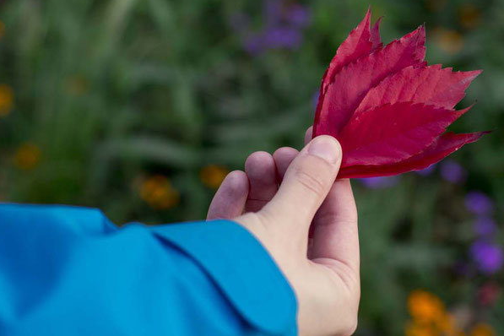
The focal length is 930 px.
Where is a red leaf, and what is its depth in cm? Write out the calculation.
Position in the image: (389, 104)
Edge pixels: (335, 56), (450, 153)
Size in the image = √((450 − 335)² + (153 − 56)²) = 150 px
Physical size ≈ 9.7 cm
Depth = focal length × physical size ÷ size in the image = 930 × 9.7 ÷ 150 = 60.1 cm
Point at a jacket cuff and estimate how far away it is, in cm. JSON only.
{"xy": [244, 288], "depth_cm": 55.5}
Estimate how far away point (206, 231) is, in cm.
57.1
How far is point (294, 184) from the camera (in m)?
0.608
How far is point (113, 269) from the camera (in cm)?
53.2
